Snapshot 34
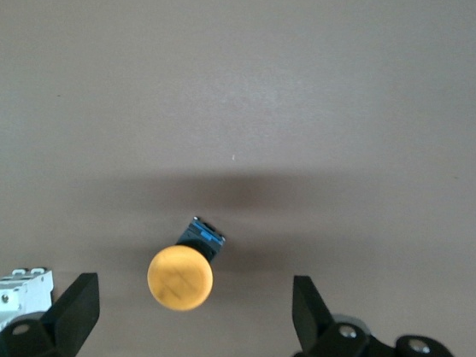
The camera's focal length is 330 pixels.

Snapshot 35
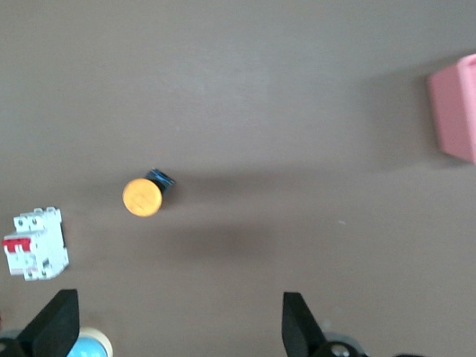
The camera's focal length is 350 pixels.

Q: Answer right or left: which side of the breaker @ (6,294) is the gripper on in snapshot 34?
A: right
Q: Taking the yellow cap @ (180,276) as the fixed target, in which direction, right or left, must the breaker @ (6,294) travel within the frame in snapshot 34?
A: right
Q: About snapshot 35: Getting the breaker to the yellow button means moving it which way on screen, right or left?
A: right
